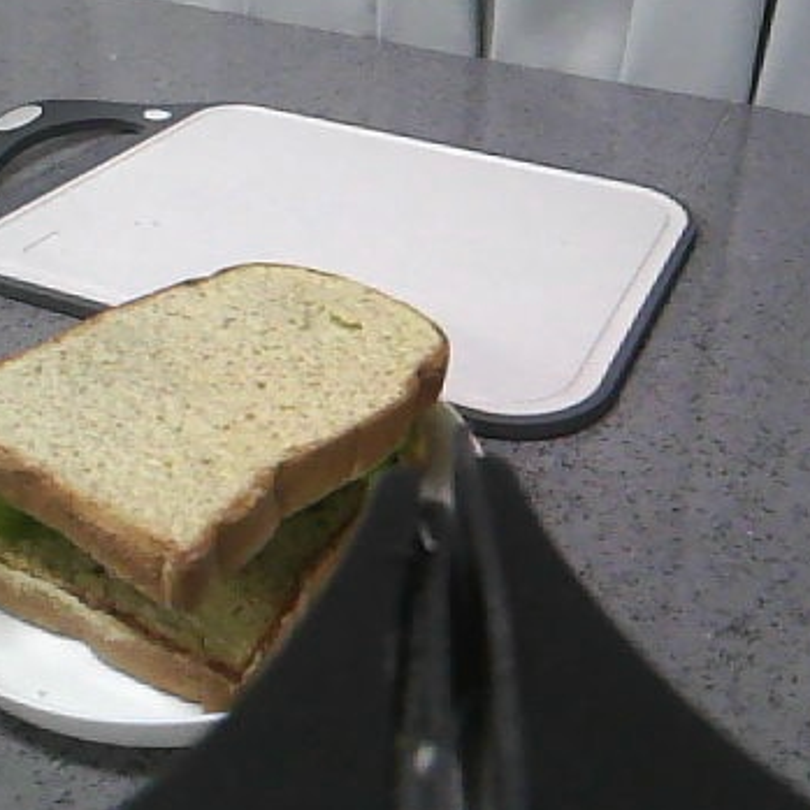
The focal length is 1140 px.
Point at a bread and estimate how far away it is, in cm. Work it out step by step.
Location: (212, 405)
Edges: (28, 513), (435, 327)
Size in pixels = √((435 - 28)² + (513 - 327)²) = 447 px
Real size ≈ 13.9 cm
Depth = focal length · real size / size in pixels = 1140 · 13.9 / 447 = 35.4 cm
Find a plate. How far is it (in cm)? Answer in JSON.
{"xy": [31, 671], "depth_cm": 31.7}
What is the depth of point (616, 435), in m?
0.435
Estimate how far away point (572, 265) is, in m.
0.542
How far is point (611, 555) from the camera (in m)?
0.376
